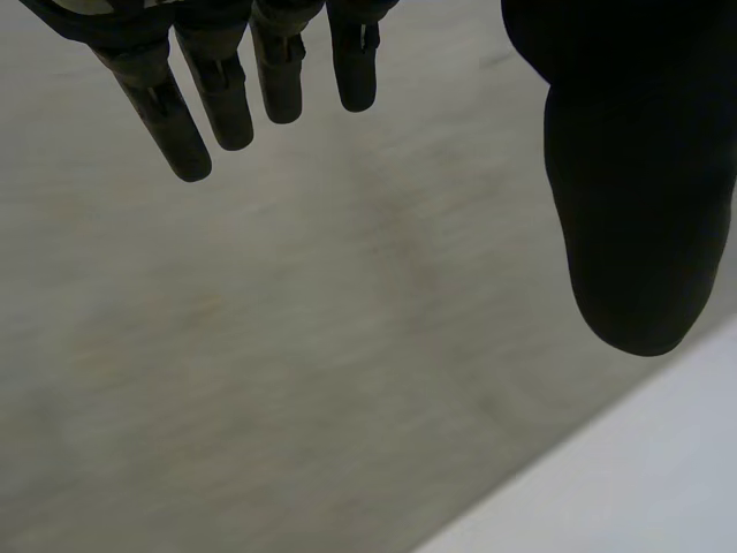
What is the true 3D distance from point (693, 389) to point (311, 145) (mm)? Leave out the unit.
630
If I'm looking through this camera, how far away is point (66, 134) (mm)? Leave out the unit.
553
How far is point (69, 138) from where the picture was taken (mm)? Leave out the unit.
553
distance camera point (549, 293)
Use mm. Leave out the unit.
689
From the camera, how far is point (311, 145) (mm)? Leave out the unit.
625
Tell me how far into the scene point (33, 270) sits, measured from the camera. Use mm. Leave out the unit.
527
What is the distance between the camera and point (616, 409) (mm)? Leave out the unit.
677
